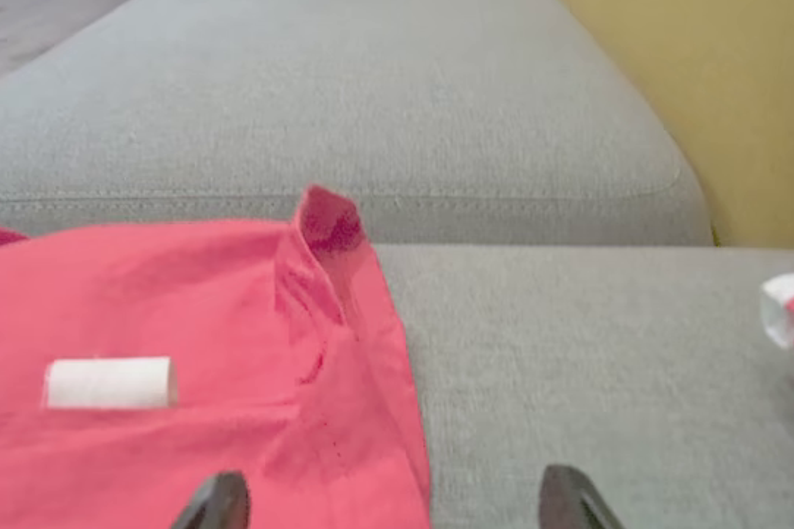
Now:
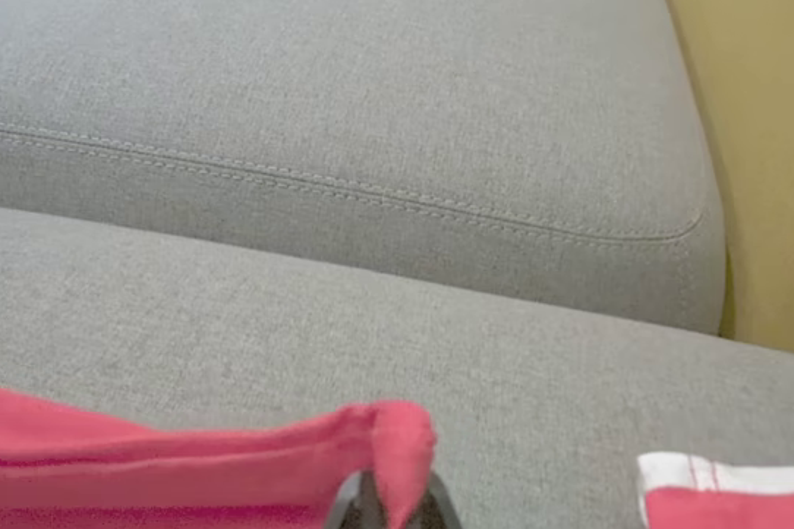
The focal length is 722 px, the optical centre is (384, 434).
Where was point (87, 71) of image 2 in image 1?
[92, 137]
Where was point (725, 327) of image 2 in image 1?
hidden
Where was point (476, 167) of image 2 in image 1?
[475, 159]
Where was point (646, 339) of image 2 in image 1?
[688, 252]
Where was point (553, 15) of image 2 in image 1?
[494, 37]
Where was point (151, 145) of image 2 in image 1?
[169, 190]
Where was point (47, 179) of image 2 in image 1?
hidden
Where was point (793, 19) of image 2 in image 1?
out of view
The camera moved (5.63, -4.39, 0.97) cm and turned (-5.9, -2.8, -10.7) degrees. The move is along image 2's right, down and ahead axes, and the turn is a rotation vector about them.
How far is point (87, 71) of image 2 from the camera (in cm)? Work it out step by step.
Same point in image 1: (92, 137)
Lens distortion: small
Without the rotation = (92, 137) rotated by (5.9, 2.8, 10.7) degrees = (187, 4)
Parallax in x = 187 - 87 = 100 px
Pixels from centre = 187 - 384 = -197 px
Depth = (focal length * move right - pixels from centre * move ahead) / parallax = (722 * 5.63 - (-197) * 0.97) / 100 = (4064.86 - (-191.09)) / 100 = 4255.95 / 100 = 42.6 cm
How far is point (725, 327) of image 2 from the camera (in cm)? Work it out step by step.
Same point in image 1: hidden, so can't triangulate
Depth: about 44.4 cm
